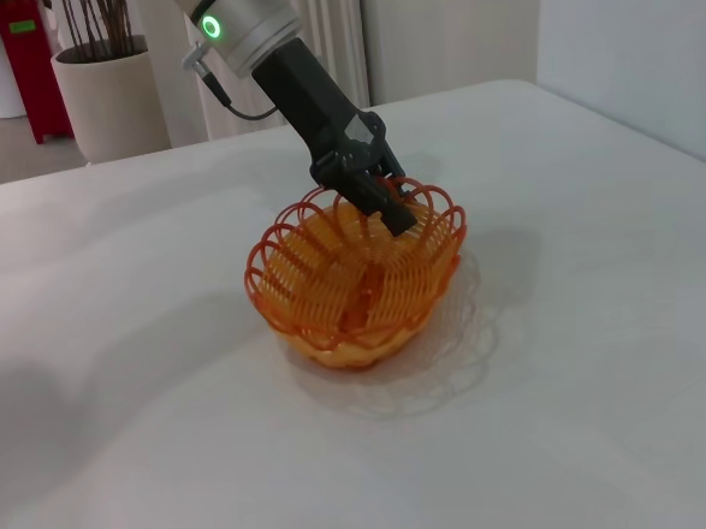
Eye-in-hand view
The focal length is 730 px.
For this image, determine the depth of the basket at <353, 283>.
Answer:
about 450 millimetres
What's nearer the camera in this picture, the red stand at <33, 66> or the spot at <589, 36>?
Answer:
the spot at <589, 36>
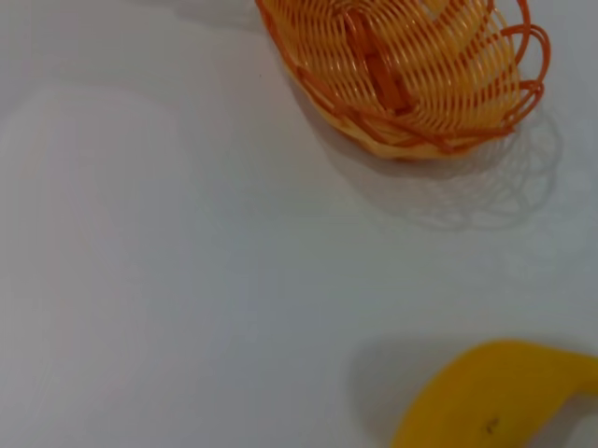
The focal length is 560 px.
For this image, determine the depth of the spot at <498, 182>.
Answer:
about 269 millimetres
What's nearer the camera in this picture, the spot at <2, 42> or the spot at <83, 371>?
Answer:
the spot at <83, 371>
